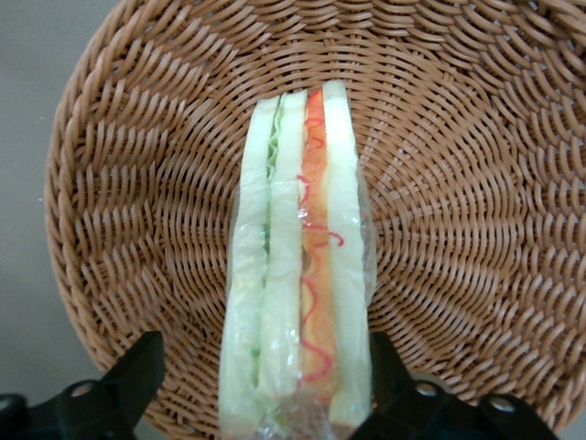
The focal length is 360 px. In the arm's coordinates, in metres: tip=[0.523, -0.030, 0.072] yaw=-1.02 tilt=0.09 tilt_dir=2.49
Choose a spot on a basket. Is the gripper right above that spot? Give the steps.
Basket: at (467, 89)
Spot straight below the gripper: (269, 338)
Offset right in the picture ≈ 0.100 m
Offset up in the picture ≈ 0.116 m
Picture right, in the arm's axes = (cos(yaw), sin(yaw)) = (cos(-1.02), sin(-1.02)) = (0.523, -0.852)
Picture up, in the arm's axes = (-sin(yaw), cos(yaw)) = (0.852, 0.523)
Move = offset right * picture right + offset up * picture up = 0.100 * (0.523, -0.852) + 0.116 * (0.852, 0.523) = (0.151, -0.025) m
New position = tip + move = (0.523, -0.030) + (0.151, -0.025) = (0.674, -0.055) m
Length of the move = sqrt(0.151^2 + (-0.025)^2) = 0.153 m
Lined up (within 0.02 m)? 0.153 >= 0.02, so no
